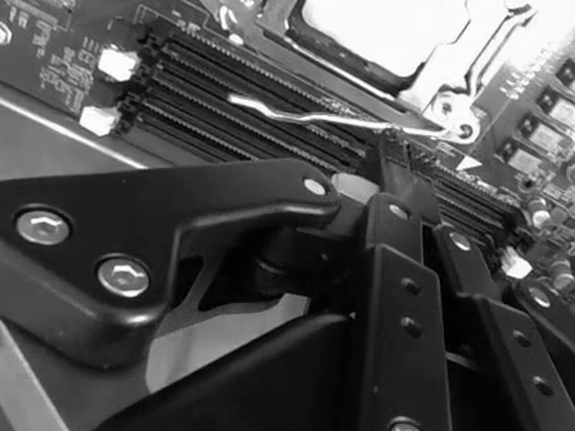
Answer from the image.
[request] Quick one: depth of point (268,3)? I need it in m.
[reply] 0.164 metres
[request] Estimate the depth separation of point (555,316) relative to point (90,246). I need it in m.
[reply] 0.031 metres
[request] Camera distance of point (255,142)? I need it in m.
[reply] 0.195 metres
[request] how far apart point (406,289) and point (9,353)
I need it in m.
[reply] 0.057 metres
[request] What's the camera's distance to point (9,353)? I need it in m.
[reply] 0.074 metres
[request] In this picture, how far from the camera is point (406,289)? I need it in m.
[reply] 0.092 metres
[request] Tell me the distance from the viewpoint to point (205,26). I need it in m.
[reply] 0.177 metres
